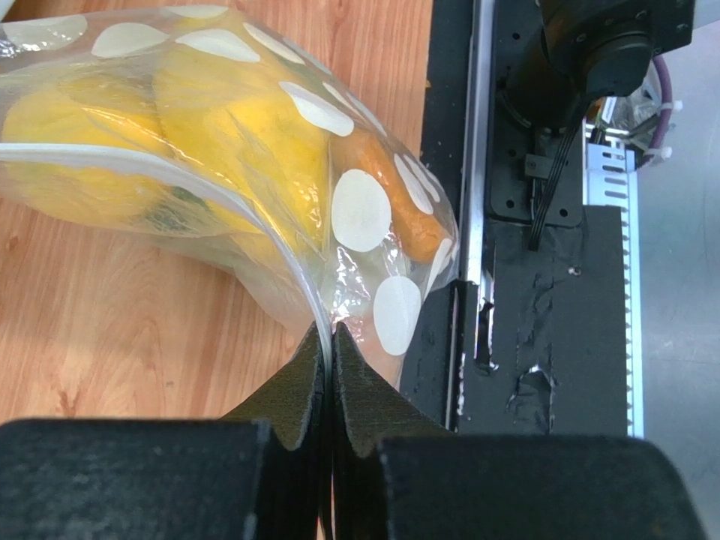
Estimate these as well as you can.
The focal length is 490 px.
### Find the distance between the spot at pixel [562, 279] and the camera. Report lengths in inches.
about 13.8 in

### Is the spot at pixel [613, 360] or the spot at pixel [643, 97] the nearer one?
the spot at pixel [613, 360]

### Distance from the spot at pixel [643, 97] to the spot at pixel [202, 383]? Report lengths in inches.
about 15.6 in

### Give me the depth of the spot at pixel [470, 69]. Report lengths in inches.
about 15.4 in

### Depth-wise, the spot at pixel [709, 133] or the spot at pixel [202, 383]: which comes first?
the spot at pixel [202, 383]

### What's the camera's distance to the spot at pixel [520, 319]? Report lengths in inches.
about 13.4 in

